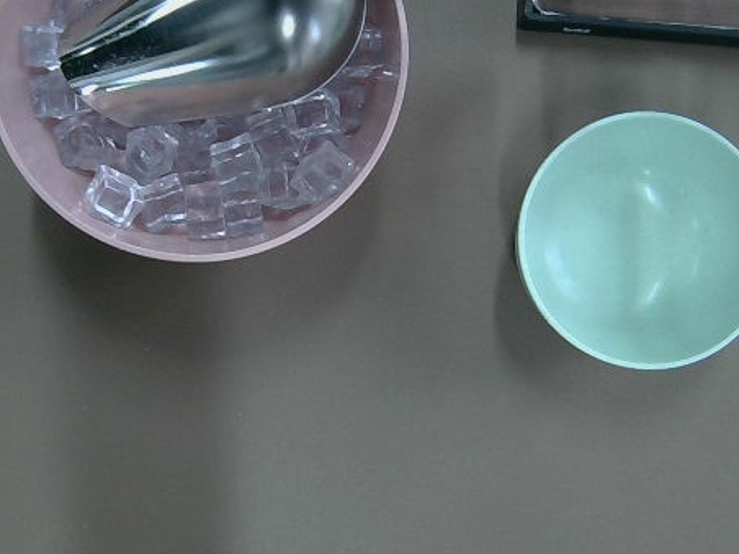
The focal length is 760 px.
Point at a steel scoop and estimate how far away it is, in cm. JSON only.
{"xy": [250, 20], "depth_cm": 34.0}
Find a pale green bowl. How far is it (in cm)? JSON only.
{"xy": [646, 226], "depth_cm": 44.0}
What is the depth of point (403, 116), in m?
0.450
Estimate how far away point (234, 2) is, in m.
0.339
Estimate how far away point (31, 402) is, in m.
0.441
